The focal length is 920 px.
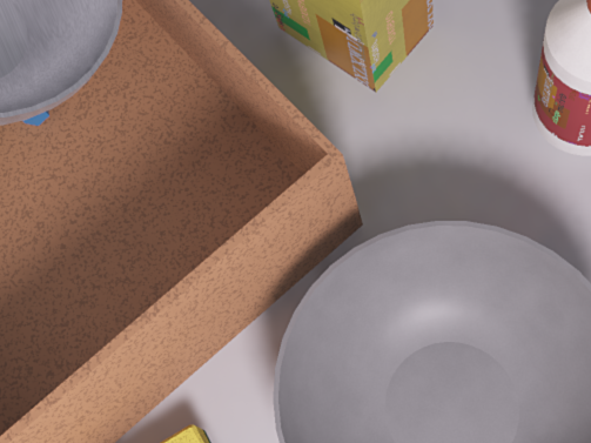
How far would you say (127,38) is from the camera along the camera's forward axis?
2.258ft

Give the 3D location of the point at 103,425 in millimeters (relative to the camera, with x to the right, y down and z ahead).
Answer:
(-115, 123, 556)

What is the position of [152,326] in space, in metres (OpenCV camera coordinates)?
(-0.077, 0.056, 0.495)

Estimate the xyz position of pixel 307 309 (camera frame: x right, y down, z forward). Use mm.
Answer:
(7, 51, 538)

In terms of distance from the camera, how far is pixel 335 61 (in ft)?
2.125

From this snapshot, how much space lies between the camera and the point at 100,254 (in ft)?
2.079

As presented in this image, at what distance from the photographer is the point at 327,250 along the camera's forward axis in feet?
1.975

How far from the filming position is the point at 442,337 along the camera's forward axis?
576mm

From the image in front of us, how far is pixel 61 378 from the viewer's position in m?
0.609

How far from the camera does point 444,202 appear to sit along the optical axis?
1.998ft

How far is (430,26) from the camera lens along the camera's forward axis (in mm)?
648

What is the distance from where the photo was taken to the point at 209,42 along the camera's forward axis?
56.0cm
